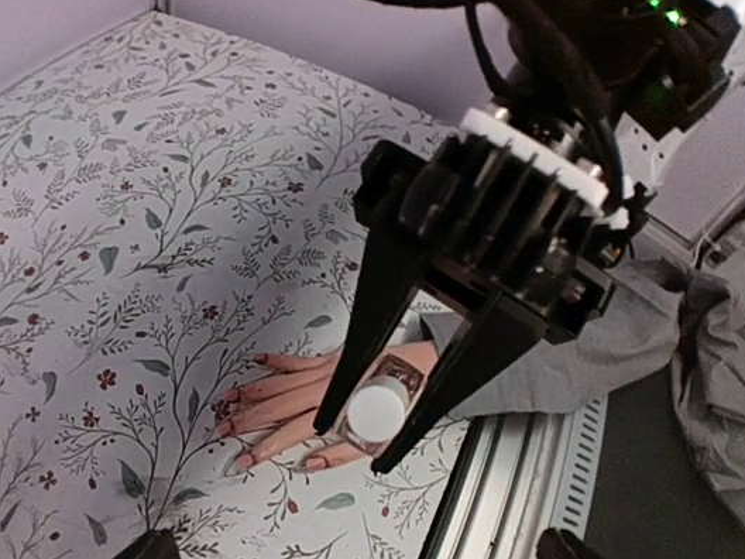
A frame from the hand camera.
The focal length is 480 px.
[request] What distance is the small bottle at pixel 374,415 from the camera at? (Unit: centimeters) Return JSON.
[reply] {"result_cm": 15.8}
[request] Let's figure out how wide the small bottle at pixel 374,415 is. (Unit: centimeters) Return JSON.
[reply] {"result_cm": 1.8}
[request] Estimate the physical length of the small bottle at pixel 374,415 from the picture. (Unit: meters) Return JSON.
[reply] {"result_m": 0.034}
